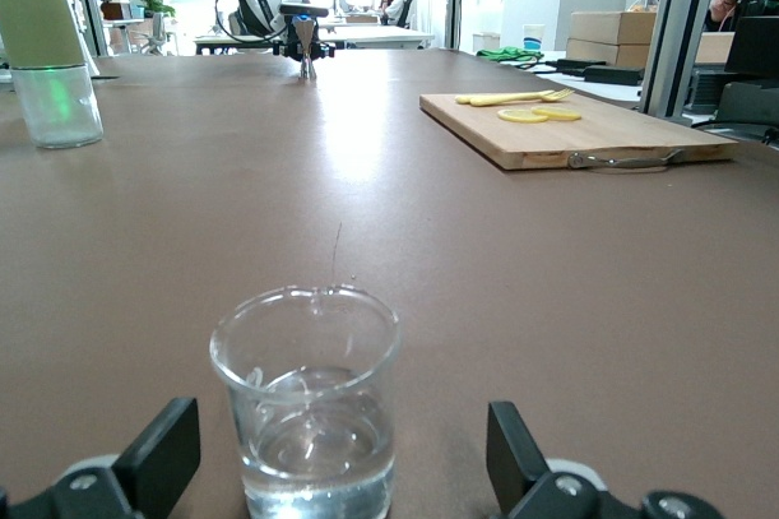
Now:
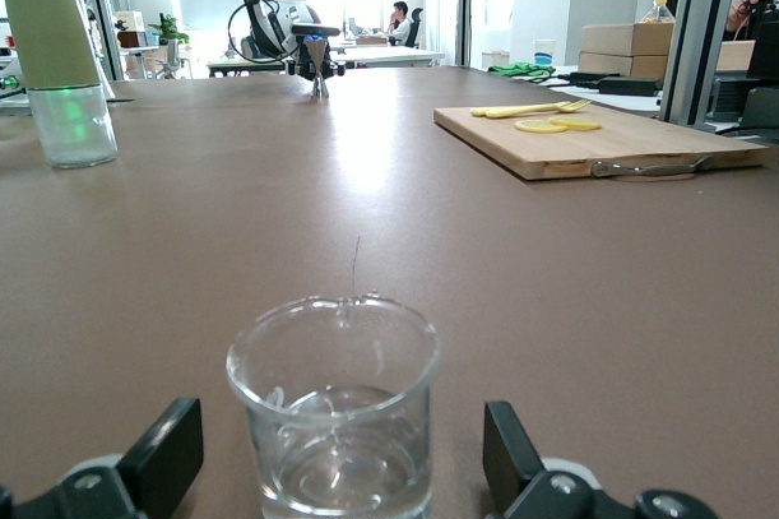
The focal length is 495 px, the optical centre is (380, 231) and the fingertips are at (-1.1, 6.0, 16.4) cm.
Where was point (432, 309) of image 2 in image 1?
[407, 295]
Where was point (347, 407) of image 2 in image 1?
[318, 385]
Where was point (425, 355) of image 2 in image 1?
[387, 339]
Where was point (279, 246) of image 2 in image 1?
[263, 232]
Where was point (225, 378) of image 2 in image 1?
[208, 360]
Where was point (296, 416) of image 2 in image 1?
[273, 394]
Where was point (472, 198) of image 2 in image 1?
[452, 187]
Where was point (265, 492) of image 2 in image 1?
[244, 461]
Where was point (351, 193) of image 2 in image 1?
[335, 179]
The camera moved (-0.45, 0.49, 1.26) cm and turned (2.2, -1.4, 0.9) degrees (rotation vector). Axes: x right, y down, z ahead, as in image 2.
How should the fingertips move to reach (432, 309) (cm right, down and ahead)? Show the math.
Same point in image 1: (407, 295)
Lens distortion: small
Without the rotation = (407, 295) rotated by (-2.2, 1.4, -0.9) degrees = (421, 314)
Parallax in x = 421 - 432 = -11 px
Pixels from centre = 421 - 380 = 41 px
Depth = (focal length × move right - pixels from centre × move ahead) / parallax = (495 × (-0.45) - 41 × 1.26) / (-11) = (-222.75 - 51.66) / (-11) = -274.41 / (-11) = 24.9 cm
Right of the camera = (x - centre x) × depth / focal length = (432 - 380) × 24.9 / 495 = 2.6 cm
Down from the camera = (y - centre y) × depth / focal length = (309 - 231) × 24.9 / 495 = 3.9 cm
Offset = (right, down, depth) - fingertips = (2.6, 3.9, 24.9) - (-1.1, 6.0, 16.4) = (3.7, -2.1, 8.5) cm
Would closing now pinch that exact spot? no
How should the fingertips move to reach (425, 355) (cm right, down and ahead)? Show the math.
Same point in image 1: (387, 339)
Lens distortion: small, but the shift is too small to rely on once the turn is undone
Estimated depth ≈ 20.5 cm
Right of the camera = (x - centre x) × depth / focal length = (425 - 380) × 20.5 / 495 = 1.9 cm
Down from the camera = (y - centre y) × depth / focal length = (355 - 231) × 20.5 / 495 = 5.1 cm
Offset = (right, down, depth) - fingertips = (1.9, 5.1, 20.5) - (-1.1, 6.0, 16.4) = (3.0, -0.9, 4.1) cm
Would closing now pinch that exact spot? no
